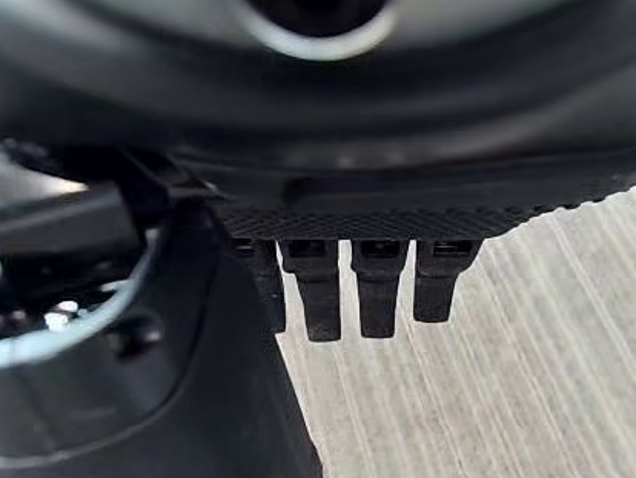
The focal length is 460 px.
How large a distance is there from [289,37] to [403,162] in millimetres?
20

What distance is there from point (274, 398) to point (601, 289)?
61.6 cm

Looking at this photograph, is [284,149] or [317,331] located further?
[317,331]

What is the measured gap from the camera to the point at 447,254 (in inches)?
4.91

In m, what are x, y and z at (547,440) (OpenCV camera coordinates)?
(0.282, 0.248, 0.533)

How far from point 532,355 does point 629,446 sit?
14.4 centimetres

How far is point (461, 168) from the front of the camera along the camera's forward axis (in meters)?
0.061

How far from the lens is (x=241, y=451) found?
6.3 centimetres

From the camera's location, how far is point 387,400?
0.636 m

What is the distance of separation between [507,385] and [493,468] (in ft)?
0.342

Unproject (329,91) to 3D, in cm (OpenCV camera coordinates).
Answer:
(0.1, -1.6, 5.2)

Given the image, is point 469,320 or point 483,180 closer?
point 483,180

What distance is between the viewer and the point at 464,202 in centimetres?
6.8

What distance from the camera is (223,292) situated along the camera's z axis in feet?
0.210

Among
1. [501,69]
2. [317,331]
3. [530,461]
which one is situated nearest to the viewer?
[501,69]

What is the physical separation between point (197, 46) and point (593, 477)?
0.636 metres

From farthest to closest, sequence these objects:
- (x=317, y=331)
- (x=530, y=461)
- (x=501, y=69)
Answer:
(x=530, y=461) → (x=317, y=331) → (x=501, y=69)

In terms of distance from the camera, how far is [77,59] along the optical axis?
0.050m

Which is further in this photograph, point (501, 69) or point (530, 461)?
point (530, 461)

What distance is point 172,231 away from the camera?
0.061m

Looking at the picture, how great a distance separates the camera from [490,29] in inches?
1.88

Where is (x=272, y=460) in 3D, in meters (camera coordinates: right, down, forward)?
(-0.007, 0.033, 0.067)

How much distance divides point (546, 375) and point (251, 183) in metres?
0.606
